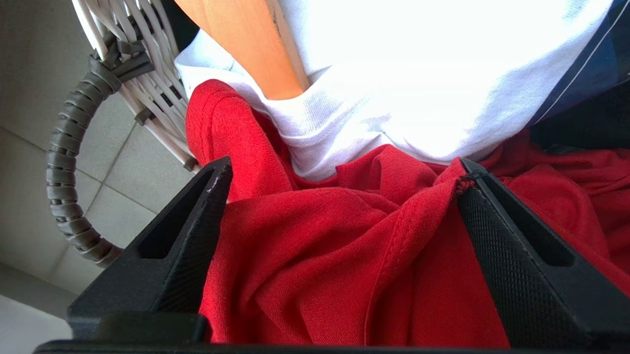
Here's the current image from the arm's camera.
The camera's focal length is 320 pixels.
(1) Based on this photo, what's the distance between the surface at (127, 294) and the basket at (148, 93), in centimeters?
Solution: 14.5 cm
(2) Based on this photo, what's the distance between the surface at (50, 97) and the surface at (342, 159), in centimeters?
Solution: 64.8 cm
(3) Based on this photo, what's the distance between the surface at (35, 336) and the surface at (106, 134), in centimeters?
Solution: 73.6 cm
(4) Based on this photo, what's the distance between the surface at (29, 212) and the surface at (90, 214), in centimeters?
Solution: 15.0 cm
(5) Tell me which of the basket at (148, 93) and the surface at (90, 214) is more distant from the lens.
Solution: the surface at (90, 214)
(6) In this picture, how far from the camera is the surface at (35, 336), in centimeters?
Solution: 92.1 cm
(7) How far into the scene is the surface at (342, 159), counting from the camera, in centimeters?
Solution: 15.6 cm
